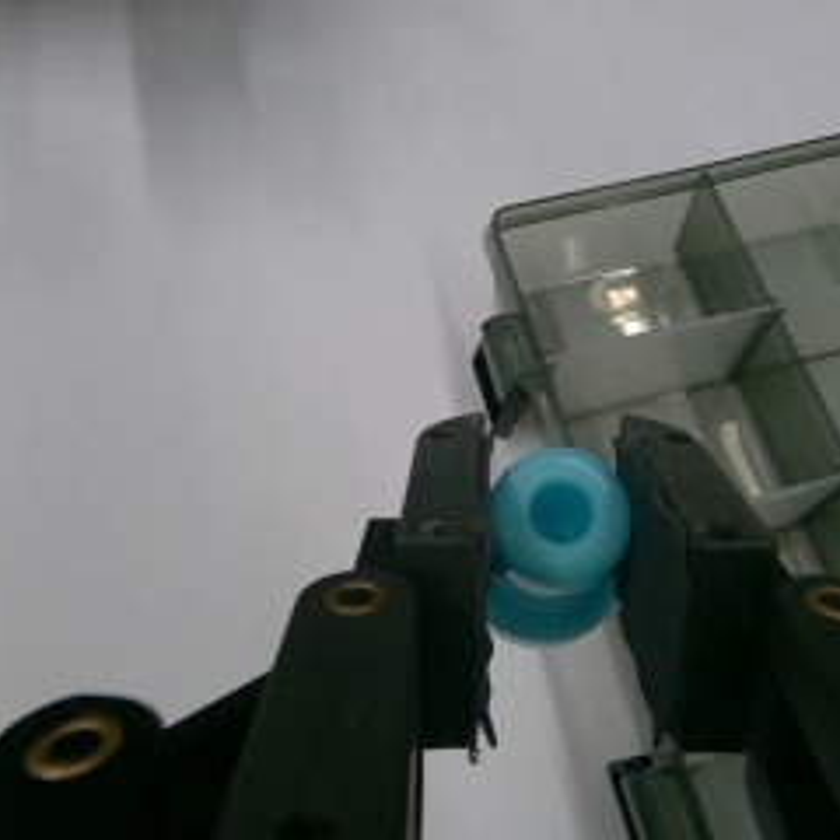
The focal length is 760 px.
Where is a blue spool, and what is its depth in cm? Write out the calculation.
Position in the image: (561, 505)
Endpoints: (555, 643), (562, 451)
Size in the image = √((562 − 555)² + (643 − 451)²) = 192 px
Real size ≈ 2.5 cm
Depth = focal length × real size / size in the image = 760 × 2.5 / 192 = 9.9 cm
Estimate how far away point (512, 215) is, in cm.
21.4
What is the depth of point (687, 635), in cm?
7.5
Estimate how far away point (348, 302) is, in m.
0.252
